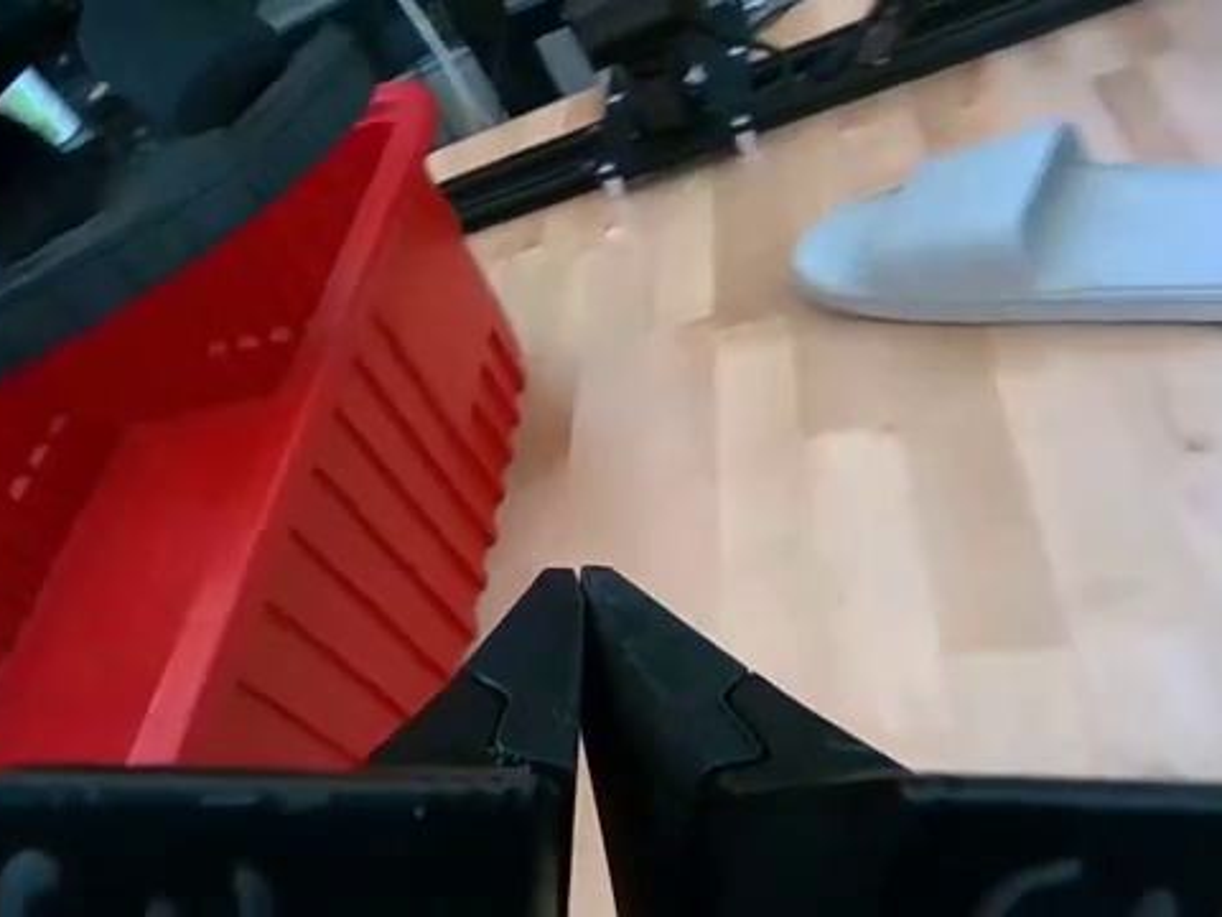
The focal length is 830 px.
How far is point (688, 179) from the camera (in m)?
0.653
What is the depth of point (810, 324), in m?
0.499
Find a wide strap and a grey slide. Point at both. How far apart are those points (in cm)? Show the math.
Wide strap: at (953, 240), depth: about 41.7 cm
Grey slide: at (1027, 233), depth: about 40.1 cm
Gap in the image plane: about 2.8 cm
Depth gap = 41.7 - 40.1 = 1.6 cm
Distance = sqrt(gap in the image plane^2 + depth gap^2) = sqrt(2.8^2 + 1.6^2) = 3.2 cm
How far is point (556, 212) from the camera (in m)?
0.714
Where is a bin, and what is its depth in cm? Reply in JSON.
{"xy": [138, 569], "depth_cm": 64.1}
